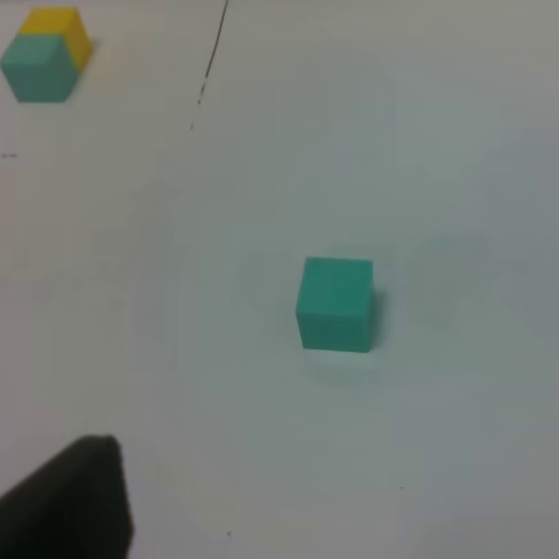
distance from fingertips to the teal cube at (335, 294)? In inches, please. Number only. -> 8.6
